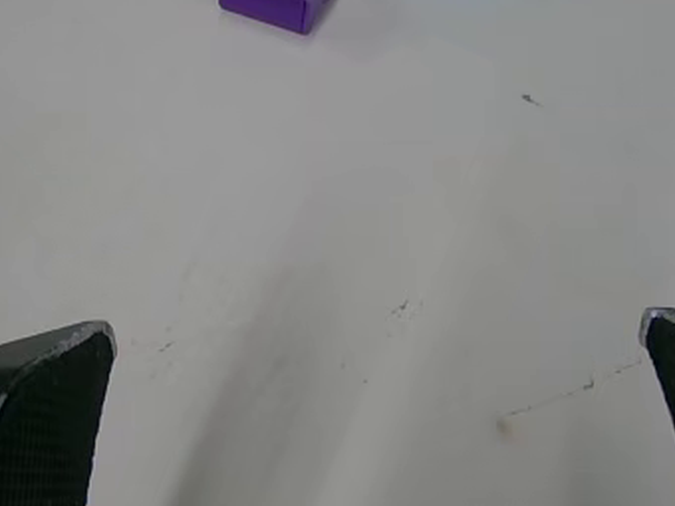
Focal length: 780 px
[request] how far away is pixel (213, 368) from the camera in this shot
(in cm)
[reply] Close to 17.4 centimetres.
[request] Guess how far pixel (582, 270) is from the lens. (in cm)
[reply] 20.6 centimetres from the camera.
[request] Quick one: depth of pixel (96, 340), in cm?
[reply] Looks like 9.8 centimetres.
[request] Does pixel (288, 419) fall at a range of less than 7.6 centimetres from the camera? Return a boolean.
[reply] false
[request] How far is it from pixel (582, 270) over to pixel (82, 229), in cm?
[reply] Just about 12.9 centimetres.
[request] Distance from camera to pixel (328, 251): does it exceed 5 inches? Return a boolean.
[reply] true
